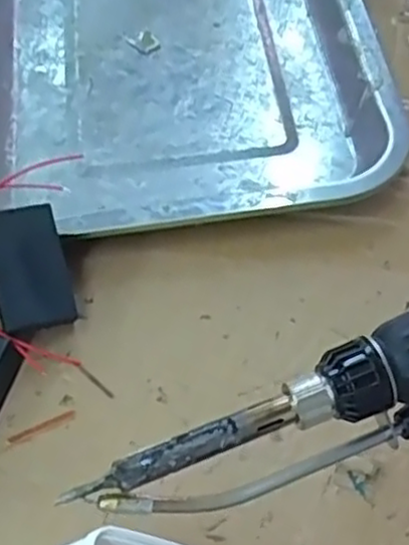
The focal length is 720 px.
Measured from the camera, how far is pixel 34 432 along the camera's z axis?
0.926 feet

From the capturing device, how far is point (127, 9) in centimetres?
43.7

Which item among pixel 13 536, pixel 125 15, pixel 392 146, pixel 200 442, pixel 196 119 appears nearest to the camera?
pixel 200 442

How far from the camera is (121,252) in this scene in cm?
33.3

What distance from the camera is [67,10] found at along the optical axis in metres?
0.441

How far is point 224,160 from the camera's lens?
361 mm

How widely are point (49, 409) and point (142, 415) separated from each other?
37 millimetres

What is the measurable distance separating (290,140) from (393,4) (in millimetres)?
128

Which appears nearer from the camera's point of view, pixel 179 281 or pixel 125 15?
pixel 179 281

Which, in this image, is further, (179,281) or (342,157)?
(342,157)

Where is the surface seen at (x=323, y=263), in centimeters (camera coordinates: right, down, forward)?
(5.3, -0.4, 32.2)

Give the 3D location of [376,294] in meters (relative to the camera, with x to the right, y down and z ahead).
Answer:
(0.075, 0.009, 0.309)

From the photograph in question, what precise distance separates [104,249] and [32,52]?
5.86 inches

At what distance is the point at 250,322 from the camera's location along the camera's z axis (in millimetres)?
304

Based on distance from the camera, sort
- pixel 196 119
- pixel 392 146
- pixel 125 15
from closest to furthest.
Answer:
pixel 392 146
pixel 196 119
pixel 125 15

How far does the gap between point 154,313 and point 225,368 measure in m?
0.041

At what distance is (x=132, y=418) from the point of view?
283 mm

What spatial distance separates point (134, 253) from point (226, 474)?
11.4 centimetres

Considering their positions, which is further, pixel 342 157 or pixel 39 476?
pixel 342 157

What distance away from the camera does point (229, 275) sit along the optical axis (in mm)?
321

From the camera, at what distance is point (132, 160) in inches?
14.41

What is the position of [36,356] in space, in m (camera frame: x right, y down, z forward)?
(-0.067, 0.034, 0.298)

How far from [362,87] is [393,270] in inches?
4.11
